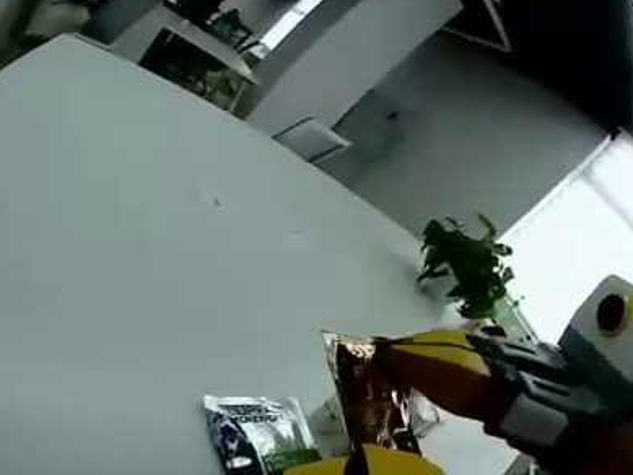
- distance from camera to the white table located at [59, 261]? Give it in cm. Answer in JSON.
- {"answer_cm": 26.7}
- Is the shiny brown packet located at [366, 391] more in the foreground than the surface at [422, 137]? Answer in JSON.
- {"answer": true}
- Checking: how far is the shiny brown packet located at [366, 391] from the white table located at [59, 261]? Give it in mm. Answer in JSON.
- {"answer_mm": 307}
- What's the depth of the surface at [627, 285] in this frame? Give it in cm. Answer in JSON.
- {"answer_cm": 13.9}
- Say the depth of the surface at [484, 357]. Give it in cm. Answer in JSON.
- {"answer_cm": 14.7}
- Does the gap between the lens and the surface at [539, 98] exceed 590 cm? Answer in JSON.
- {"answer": false}
